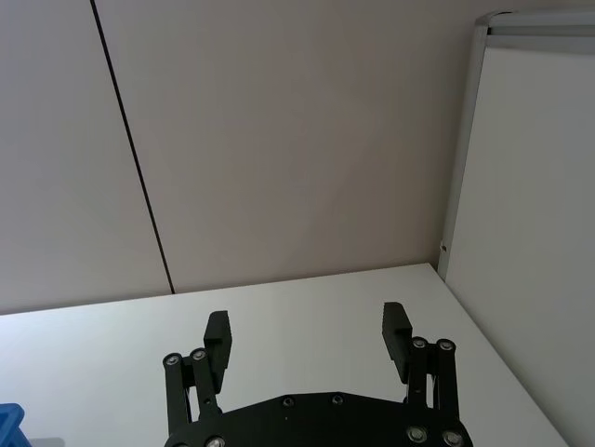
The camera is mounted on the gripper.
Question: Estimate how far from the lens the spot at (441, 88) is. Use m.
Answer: From the lens, the spot at (441, 88) is about 0.464 meters away.

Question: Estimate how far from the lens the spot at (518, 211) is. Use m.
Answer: From the lens, the spot at (518, 211) is about 0.383 meters away.

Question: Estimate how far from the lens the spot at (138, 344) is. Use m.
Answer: From the lens, the spot at (138, 344) is about 0.491 meters away.

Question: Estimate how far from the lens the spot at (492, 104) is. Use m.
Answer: From the lens, the spot at (492, 104) is about 0.399 meters away.

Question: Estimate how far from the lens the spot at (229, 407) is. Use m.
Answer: From the lens, the spot at (229, 407) is about 0.409 meters away.

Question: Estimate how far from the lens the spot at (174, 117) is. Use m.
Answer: From the lens, the spot at (174, 117) is about 0.452 meters away.

